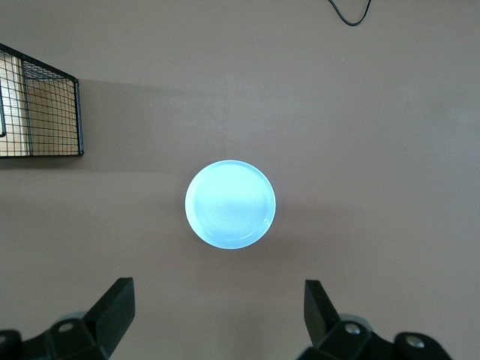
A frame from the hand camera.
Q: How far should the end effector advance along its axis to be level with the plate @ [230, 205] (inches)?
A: around 17.5in
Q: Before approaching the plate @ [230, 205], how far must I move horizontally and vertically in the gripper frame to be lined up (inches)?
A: left: 0.3in and down: 1.7in
